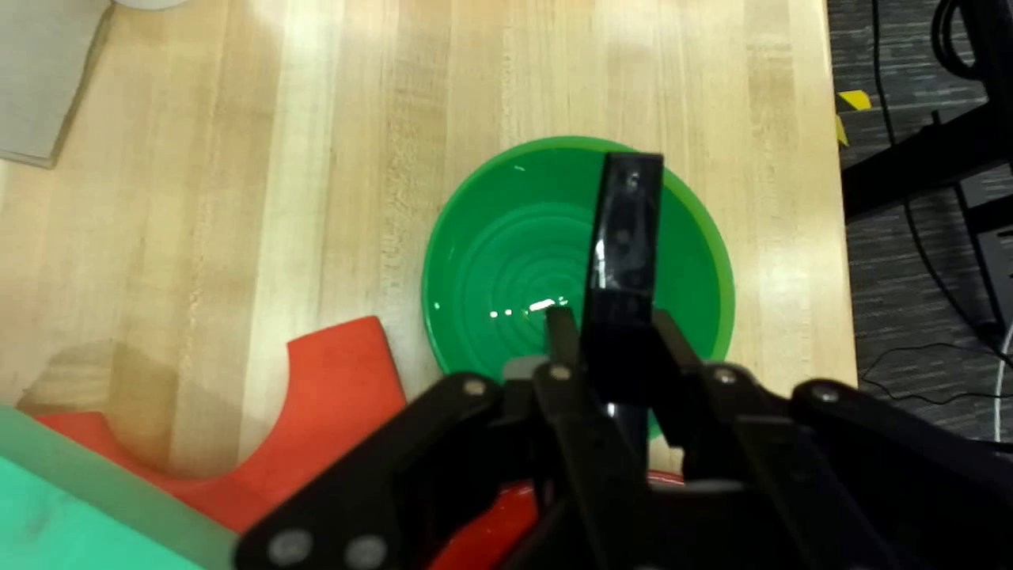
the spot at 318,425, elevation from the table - 3.9 centimetres
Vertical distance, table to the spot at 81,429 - 2.2 centimetres
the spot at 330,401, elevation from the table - 4.0 centimetres
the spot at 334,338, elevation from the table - 4.0 centimetres
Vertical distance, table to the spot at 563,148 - 5.3 centimetres
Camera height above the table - 26.5 centimetres
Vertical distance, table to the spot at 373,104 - 0.0 centimetres
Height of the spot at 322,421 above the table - 4.0 centimetres
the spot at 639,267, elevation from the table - 12.1 centimetres
